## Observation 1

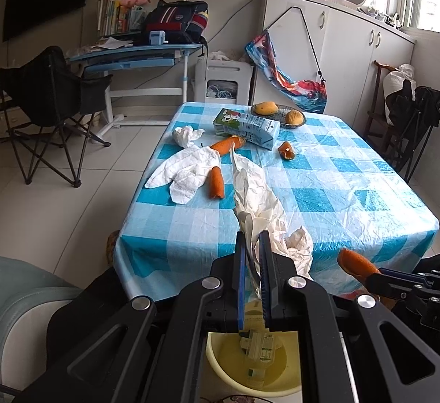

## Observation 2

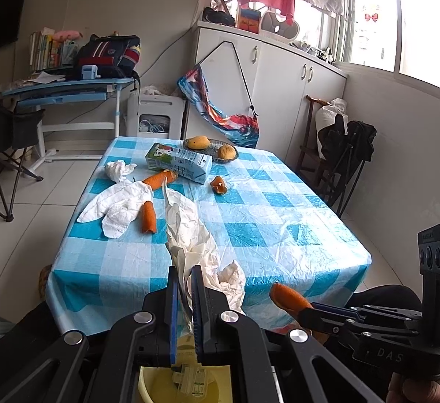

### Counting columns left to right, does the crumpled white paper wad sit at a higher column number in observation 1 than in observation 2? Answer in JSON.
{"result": "yes"}

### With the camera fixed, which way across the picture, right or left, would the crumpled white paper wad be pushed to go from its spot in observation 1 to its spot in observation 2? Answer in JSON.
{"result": "left"}

